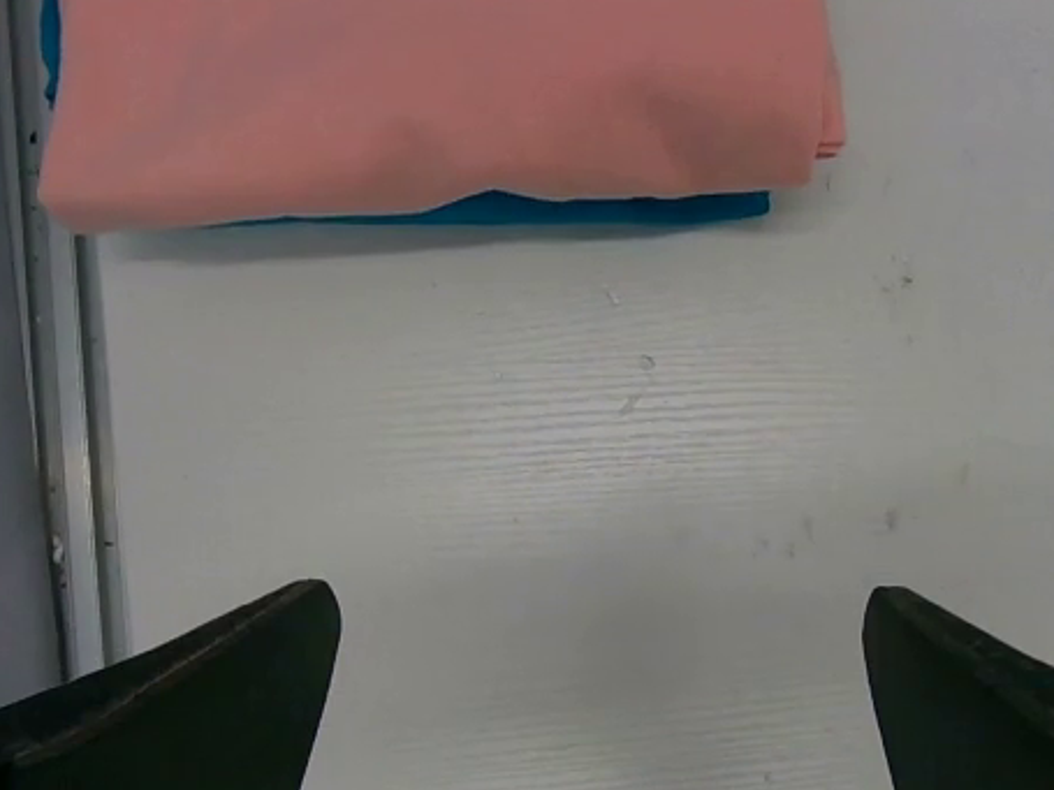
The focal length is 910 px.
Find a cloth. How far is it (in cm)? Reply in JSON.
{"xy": [262, 72], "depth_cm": 26.6}
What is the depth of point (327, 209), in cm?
27.6
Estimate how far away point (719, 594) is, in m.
0.323
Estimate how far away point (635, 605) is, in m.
0.323
